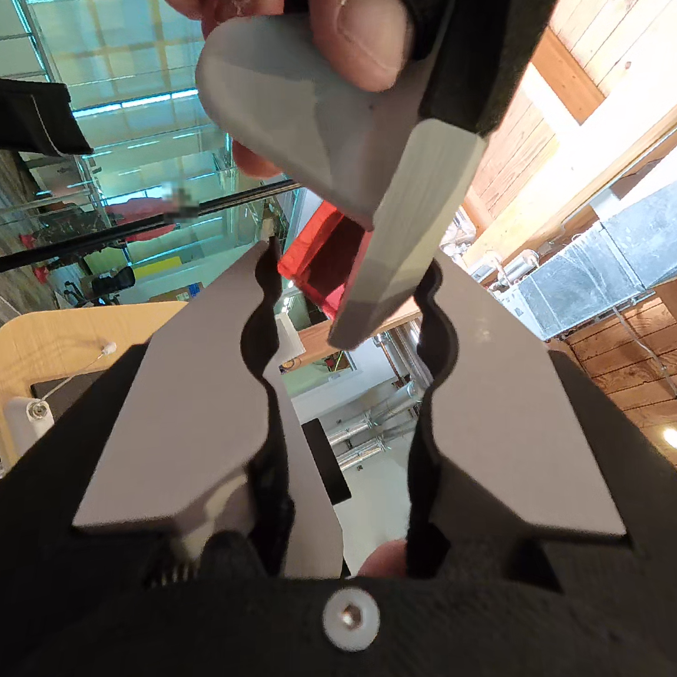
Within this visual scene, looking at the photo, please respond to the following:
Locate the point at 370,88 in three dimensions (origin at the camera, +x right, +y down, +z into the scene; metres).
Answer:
(0.006, -0.047, 0.084)

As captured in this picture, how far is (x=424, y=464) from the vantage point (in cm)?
7.7

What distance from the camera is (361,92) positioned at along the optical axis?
0.091m

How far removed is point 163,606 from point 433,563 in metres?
0.087

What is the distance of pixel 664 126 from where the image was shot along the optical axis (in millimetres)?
1766

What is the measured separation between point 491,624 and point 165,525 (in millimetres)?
41

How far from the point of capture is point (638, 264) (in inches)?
67.29

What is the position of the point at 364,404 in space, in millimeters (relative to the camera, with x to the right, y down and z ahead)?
(268, 620, 4785)

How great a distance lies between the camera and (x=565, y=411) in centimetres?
8.0

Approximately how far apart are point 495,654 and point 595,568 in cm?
1.9

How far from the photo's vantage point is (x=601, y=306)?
1932 mm

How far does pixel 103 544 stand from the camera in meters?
0.064

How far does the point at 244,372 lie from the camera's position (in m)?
0.088

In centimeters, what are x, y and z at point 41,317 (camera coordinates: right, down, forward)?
(-22.5, -1.8, 36.5)

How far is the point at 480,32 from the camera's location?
79 mm
